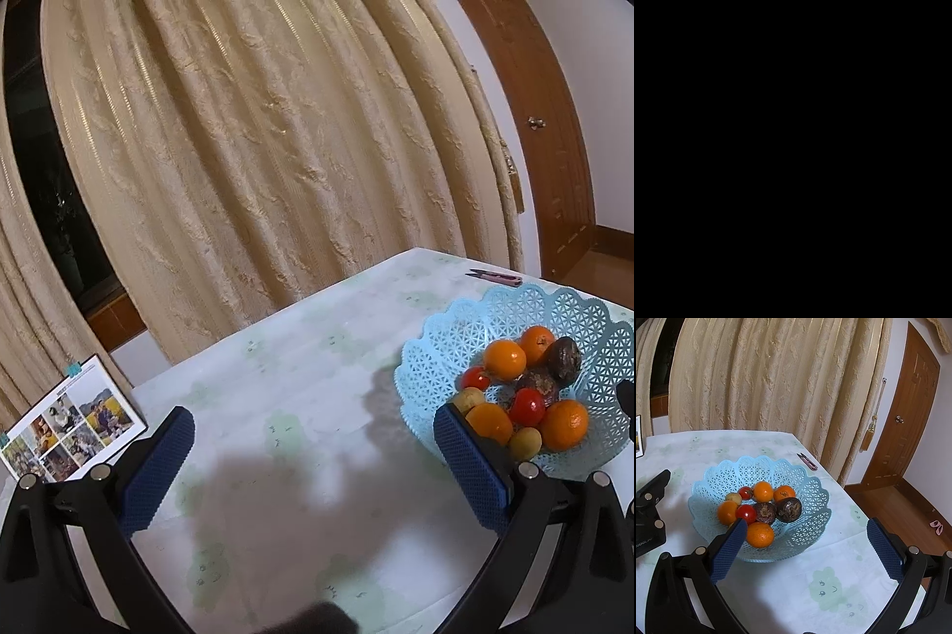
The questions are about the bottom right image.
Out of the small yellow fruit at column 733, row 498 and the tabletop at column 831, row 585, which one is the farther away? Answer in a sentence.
When the small yellow fruit at column 733, row 498 and the tabletop at column 831, row 585 are compared by camera distance, the farther is the small yellow fruit.
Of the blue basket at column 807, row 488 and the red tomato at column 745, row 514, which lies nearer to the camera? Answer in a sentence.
Comparing how far the blue basket at column 807, row 488 and the red tomato at column 745, row 514 are from the camera, the nearer is the red tomato.
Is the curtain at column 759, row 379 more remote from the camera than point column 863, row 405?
No.
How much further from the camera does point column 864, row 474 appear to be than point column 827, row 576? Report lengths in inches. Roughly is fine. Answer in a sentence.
Along the optical axis, point column 864, row 474 lies beyond point column 827, row 576 by 52 in.
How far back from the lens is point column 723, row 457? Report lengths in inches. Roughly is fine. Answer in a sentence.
Point column 723, row 457 lies at roughly 15 in from the camera.
